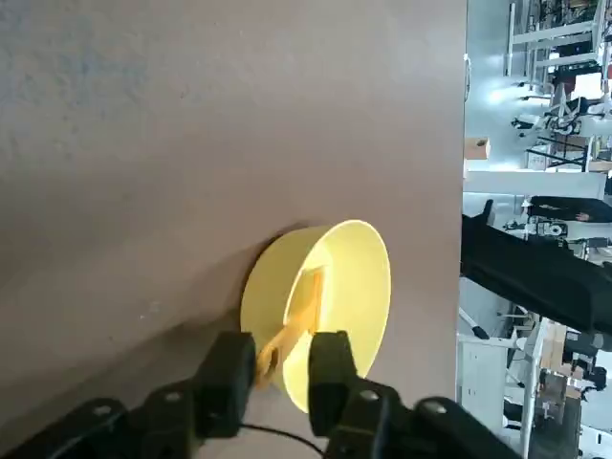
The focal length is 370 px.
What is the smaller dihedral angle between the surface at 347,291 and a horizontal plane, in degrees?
Around 69°.
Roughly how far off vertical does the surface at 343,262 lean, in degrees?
Around 21°.
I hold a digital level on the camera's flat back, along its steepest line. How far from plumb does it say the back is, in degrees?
Around 38°.
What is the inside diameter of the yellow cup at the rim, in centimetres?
Around 10.9cm.
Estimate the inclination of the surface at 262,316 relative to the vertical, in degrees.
Around 14°.
